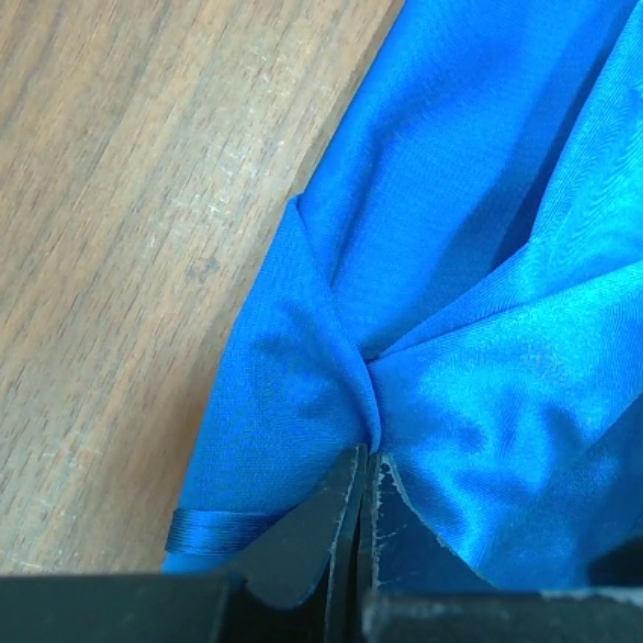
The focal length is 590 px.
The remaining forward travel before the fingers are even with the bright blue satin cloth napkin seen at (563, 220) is 1.7 inches.
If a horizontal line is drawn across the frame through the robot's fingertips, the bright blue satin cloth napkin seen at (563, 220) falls above it.
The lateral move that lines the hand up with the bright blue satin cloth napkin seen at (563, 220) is 1.9 inches to the right.
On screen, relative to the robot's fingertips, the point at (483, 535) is lower.
